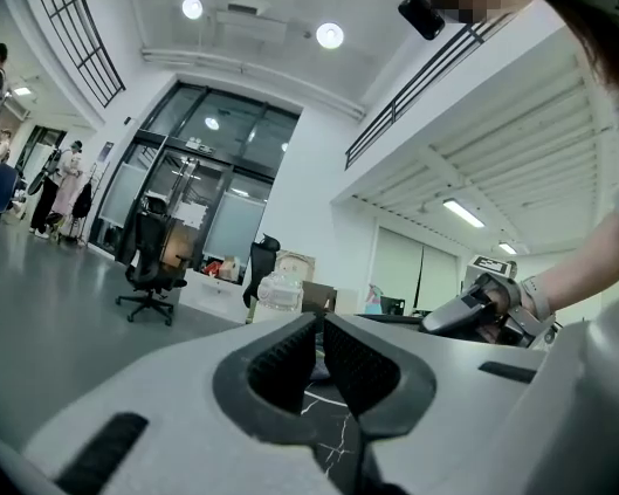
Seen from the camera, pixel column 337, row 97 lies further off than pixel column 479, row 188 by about 1.14 meters.
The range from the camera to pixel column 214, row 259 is 3.09 meters.
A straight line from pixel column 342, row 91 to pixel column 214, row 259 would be 4.54 meters long.
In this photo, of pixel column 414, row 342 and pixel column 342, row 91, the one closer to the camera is pixel column 414, row 342.
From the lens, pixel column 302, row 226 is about 3.22 meters away.
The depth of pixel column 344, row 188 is 2.90 meters.
